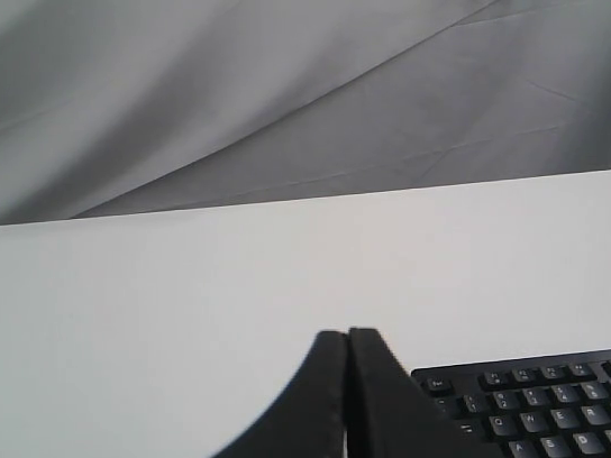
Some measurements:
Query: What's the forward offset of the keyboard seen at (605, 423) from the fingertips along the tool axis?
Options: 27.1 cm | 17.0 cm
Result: 17.0 cm
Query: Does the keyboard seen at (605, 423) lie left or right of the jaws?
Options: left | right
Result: right
